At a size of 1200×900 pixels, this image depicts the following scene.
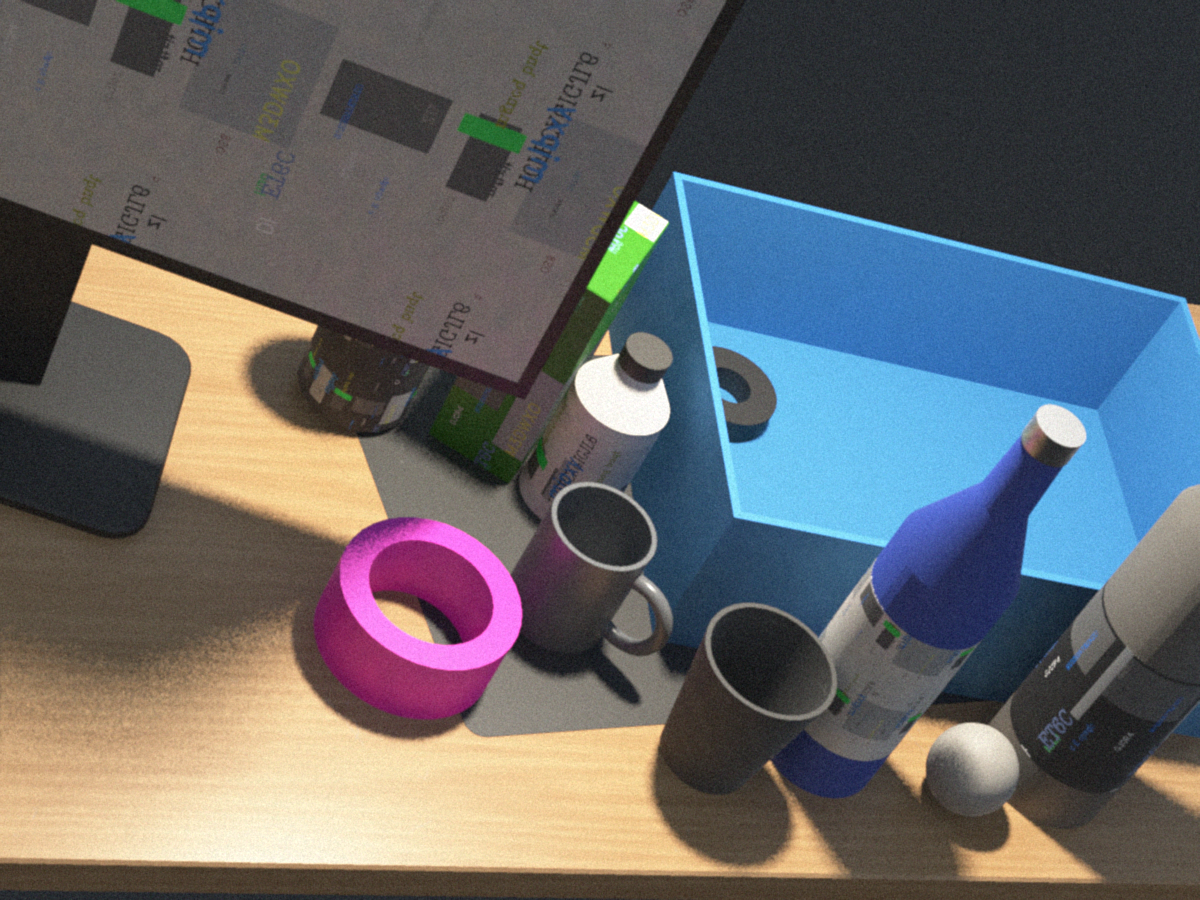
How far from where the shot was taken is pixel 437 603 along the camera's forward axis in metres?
1.57

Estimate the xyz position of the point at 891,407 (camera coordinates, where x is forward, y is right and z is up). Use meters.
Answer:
(1.867, 0.205, 0.030)

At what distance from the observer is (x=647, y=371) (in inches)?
62.42

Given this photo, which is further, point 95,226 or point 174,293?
point 174,293

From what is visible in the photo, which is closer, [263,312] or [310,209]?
[310,209]

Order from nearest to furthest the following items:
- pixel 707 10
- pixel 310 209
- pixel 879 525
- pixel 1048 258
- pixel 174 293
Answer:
pixel 707 10 → pixel 310 209 → pixel 174 293 → pixel 879 525 → pixel 1048 258

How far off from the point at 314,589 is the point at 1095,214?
2.31 metres

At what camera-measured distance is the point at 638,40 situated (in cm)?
134.1

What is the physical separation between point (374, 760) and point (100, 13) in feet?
1.43

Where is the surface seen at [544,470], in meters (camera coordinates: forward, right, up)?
(1.644, -0.034, -0.013)

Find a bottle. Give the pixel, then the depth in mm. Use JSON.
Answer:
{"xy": [601, 424], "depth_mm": 1599}

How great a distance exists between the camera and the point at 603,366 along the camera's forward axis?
1607mm

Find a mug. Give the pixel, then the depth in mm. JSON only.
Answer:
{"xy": [582, 586], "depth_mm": 1550}

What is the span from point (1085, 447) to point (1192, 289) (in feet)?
5.85

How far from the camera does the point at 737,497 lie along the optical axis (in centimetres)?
156.2

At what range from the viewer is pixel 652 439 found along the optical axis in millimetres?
1618

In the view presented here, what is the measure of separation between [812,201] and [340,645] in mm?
2014

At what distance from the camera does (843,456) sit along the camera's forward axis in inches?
71.31

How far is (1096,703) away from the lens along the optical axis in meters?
1.58
